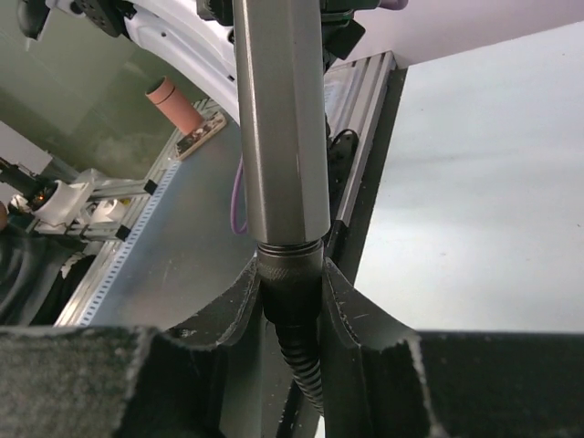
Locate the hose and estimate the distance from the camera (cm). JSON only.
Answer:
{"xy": [306, 366], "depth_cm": 12.8}

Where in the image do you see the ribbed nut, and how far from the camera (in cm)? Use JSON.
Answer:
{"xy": [290, 272], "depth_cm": 11.6}

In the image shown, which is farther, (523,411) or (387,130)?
(387,130)

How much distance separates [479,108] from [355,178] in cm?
18.8

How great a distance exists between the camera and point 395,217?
447 millimetres

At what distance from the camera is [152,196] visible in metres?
0.813

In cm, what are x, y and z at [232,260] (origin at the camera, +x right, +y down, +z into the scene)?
(-9.9, 6.0, 55.3)

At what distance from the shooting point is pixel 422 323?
1.176ft

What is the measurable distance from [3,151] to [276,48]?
2.205m

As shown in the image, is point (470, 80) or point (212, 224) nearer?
point (470, 80)

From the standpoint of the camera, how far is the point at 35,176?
2.954ft

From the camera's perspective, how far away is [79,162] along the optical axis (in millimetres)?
1984

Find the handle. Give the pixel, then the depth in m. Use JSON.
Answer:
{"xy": [278, 119], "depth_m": 0.102}

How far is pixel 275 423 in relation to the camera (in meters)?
0.371

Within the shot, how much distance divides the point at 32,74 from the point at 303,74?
7.058ft

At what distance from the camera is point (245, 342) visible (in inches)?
2.60

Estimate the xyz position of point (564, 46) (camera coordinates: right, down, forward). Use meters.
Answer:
(0.348, -0.227, 0.458)

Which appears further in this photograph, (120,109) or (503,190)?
(120,109)

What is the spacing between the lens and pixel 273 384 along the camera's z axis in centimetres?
39.7

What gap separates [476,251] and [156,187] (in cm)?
69.5
